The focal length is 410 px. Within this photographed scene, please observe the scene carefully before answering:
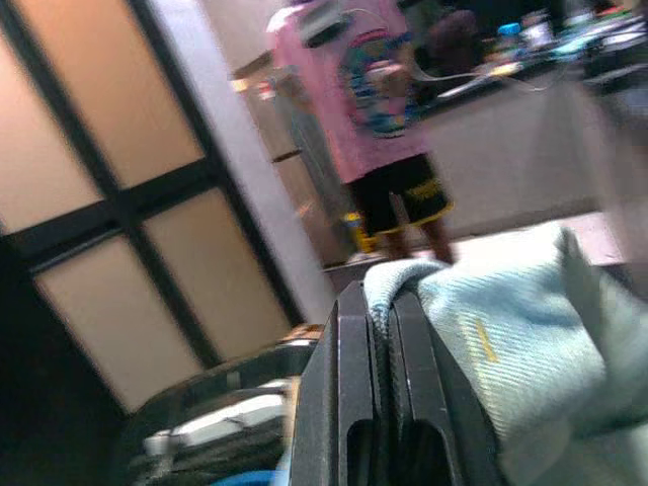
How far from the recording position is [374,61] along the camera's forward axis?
1.098 metres

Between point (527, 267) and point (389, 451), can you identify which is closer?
point (389, 451)

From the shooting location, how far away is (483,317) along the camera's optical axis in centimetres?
8.7

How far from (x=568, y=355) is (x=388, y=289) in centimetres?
4.0

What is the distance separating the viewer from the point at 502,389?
0.082 metres

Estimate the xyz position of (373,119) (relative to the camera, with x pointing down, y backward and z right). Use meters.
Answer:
(-0.330, -1.155, 0.138)

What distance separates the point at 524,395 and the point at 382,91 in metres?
1.134

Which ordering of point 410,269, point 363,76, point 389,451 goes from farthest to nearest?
1. point 363,76
2. point 410,269
3. point 389,451

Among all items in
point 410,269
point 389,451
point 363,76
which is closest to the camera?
point 389,451

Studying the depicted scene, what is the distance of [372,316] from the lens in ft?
0.279

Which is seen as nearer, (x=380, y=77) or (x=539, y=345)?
(x=539, y=345)

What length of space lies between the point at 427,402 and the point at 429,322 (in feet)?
0.056

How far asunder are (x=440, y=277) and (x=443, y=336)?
14 mm

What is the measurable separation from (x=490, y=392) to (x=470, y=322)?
14 mm

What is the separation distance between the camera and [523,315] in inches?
3.50

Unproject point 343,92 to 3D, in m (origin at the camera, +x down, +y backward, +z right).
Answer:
(-0.399, -1.132, 0.055)

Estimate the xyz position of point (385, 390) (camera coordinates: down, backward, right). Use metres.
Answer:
(0.028, -0.075, 0.011)

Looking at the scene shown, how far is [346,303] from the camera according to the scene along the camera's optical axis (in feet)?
0.294

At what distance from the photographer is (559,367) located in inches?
3.32

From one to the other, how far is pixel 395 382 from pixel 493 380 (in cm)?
2.3

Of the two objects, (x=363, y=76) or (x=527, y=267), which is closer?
(x=527, y=267)

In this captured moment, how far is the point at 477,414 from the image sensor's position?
0.068m

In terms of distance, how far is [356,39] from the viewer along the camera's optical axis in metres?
1.080
